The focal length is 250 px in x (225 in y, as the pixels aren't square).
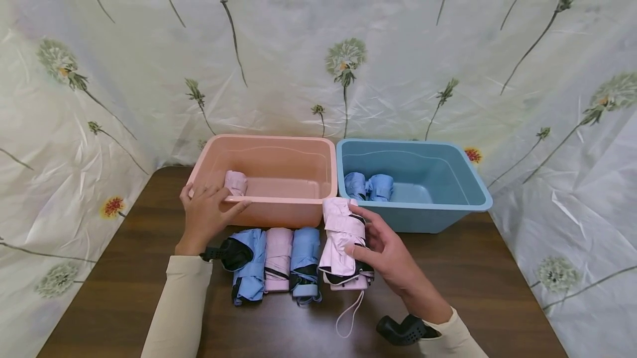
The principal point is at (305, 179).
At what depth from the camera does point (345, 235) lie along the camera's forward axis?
374 millimetres

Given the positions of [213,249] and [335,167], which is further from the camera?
[335,167]

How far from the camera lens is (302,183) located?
735 millimetres

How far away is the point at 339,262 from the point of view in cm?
34.8

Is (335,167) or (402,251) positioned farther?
(335,167)

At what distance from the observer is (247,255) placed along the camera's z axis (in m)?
0.525

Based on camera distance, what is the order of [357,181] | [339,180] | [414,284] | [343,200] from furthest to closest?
[357,181], [339,180], [343,200], [414,284]

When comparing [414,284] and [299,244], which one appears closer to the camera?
[414,284]

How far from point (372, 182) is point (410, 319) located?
406 millimetres

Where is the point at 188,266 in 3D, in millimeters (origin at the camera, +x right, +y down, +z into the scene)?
(-194, 159, 407)

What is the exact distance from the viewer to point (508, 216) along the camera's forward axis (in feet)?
2.069

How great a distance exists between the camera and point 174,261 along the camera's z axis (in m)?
0.414

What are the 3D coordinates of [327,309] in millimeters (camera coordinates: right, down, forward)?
(46, 307, 524)

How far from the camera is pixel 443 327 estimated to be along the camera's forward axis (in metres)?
0.321

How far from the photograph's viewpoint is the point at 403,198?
2.418 ft

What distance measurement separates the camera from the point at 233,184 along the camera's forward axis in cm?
65.0

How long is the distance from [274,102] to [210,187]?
0.907 ft

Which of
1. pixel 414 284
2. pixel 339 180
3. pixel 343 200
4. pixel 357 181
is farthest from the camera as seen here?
pixel 357 181

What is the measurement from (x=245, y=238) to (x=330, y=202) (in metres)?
0.232

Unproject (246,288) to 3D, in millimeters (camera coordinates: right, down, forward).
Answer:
(-118, 239, 487)

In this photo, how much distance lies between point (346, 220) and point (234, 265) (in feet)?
0.888

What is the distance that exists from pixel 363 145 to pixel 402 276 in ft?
1.292

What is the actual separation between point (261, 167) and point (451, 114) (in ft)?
1.783
